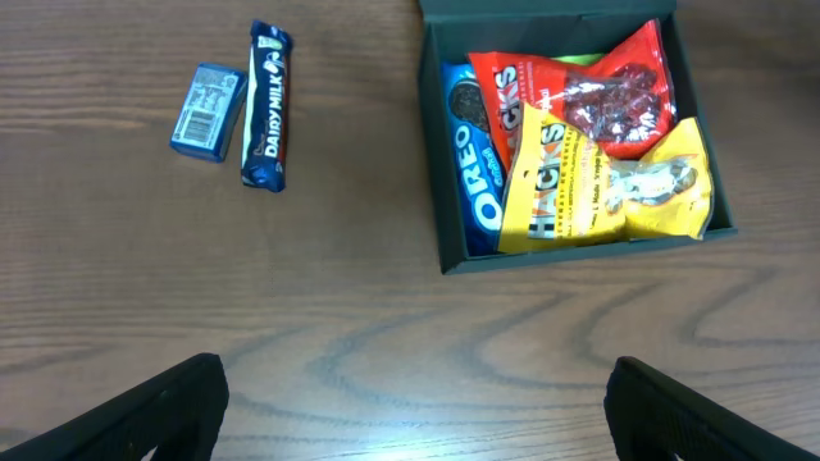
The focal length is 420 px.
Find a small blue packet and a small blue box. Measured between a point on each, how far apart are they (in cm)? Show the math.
Small blue packet: at (272, 45), depth ~ 35.2 cm
Small blue box: at (200, 138), depth ~ 33.2 cm
Offset in the image plane ~ 9.8 cm
Depth offset = 35.2 - 33.2 = 2.0 cm
Straight-line distance = sqrt(offset in the image plane**2 + depth offset**2) = sqrt(9.8**2 + 2.0**2) = 10.0 cm
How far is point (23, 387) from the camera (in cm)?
30.8
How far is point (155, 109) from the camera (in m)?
0.359
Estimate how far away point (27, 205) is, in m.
0.334
